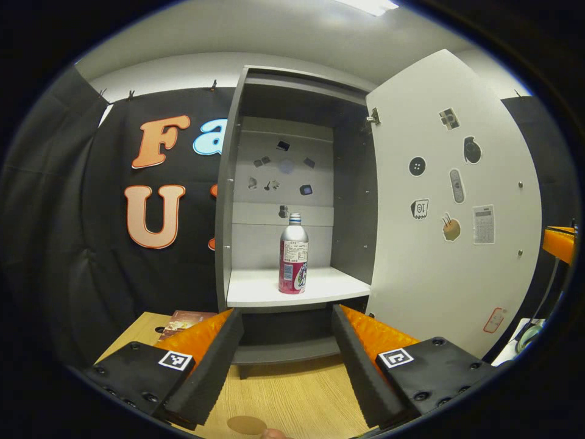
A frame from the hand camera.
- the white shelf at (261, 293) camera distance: 15.8 inches
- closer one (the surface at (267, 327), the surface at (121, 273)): the surface at (267, 327)
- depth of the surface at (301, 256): 16.4 inches
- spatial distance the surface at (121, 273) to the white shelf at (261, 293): 31.0 inches
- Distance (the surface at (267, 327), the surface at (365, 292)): 13.1 inches
